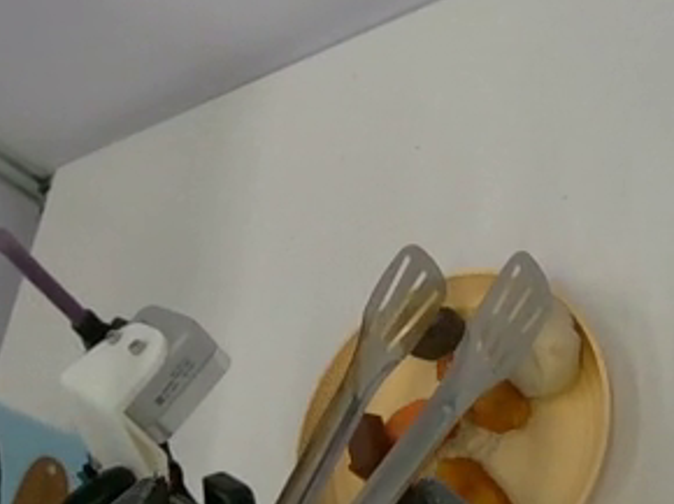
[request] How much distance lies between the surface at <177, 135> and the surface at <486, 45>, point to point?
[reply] 335 mm.
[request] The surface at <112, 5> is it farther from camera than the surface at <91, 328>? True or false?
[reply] True.
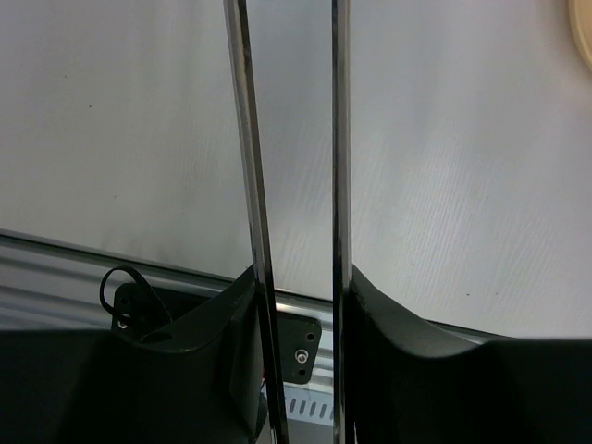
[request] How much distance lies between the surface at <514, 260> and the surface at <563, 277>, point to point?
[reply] 54 mm.
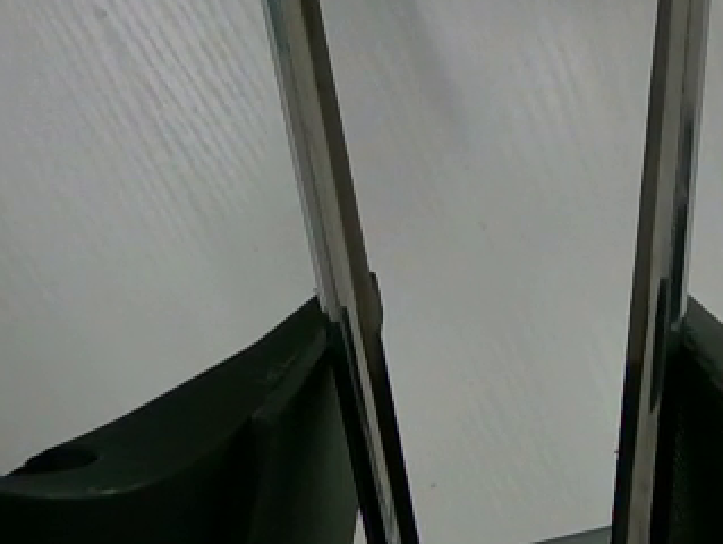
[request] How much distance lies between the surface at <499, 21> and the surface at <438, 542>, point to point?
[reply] 191 mm.
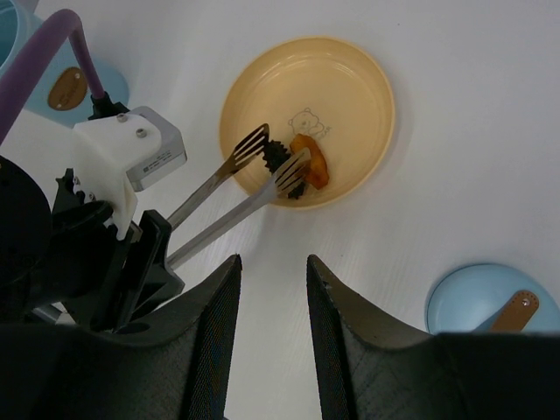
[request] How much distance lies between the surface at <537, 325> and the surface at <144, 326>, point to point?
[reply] 337 mm.
